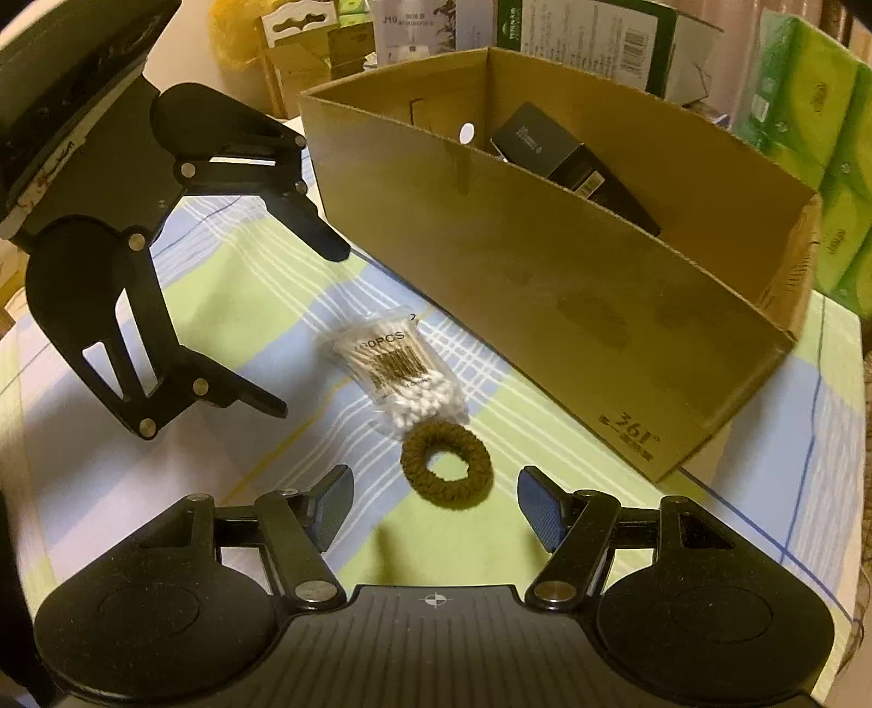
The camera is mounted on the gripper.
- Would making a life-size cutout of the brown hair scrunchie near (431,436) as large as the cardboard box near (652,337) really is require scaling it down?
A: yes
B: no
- B: no
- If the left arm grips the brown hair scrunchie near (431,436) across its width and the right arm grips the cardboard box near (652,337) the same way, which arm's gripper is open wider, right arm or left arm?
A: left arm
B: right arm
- B: right arm
